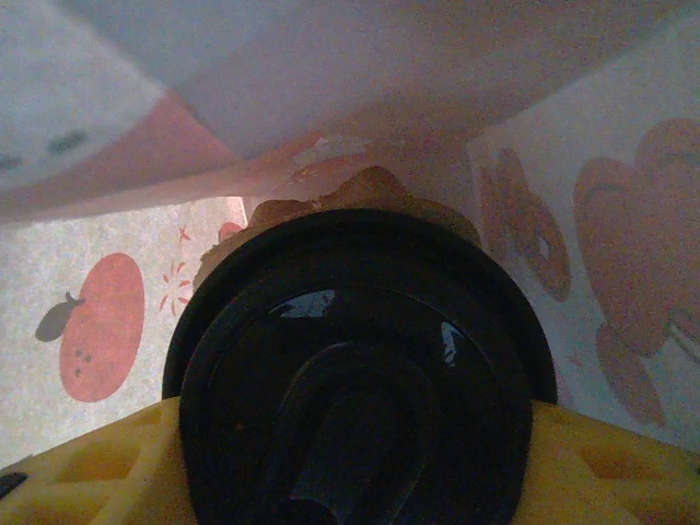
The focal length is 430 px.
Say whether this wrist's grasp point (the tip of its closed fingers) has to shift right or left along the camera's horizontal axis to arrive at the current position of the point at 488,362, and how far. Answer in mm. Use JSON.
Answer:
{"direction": "right", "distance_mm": 23}

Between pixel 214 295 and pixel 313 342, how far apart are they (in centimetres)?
2.4

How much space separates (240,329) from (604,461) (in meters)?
0.065

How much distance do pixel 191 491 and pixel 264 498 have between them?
0.043 feet

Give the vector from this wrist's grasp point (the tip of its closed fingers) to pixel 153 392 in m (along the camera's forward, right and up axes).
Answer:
(0.040, -0.063, -0.005)

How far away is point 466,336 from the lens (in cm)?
7.5

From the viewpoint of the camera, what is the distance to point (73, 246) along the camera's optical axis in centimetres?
10.3

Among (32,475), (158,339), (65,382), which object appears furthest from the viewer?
(158,339)

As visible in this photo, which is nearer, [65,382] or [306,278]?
[306,278]

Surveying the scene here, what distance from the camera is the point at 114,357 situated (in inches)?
4.64

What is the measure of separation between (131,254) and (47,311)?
0.107 ft

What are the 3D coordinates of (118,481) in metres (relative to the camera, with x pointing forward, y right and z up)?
(0.063, -0.035, -0.032)

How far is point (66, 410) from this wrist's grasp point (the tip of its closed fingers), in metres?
0.070

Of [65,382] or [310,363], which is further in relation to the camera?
[65,382]

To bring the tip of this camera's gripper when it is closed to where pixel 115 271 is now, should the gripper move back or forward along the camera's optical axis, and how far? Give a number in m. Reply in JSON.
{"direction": "forward", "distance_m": 0.025}

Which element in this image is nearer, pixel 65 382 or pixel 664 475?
pixel 664 475

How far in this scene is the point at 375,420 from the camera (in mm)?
75

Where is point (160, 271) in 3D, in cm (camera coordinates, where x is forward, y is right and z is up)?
(13.7, -6.1, -0.2)

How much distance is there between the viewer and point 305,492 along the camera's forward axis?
76mm

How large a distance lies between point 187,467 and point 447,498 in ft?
0.154

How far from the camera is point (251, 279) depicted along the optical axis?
8.6cm

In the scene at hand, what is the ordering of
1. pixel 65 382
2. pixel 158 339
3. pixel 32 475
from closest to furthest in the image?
pixel 32 475
pixel 65 382
pixel 158 339

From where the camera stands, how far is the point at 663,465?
0.066m

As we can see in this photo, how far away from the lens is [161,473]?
7.1 centimetres

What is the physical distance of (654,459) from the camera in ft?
0.224

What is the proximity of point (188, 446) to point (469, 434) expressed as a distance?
0.053 m

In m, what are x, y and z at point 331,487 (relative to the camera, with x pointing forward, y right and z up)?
(0.076, -0.004, -0.039)
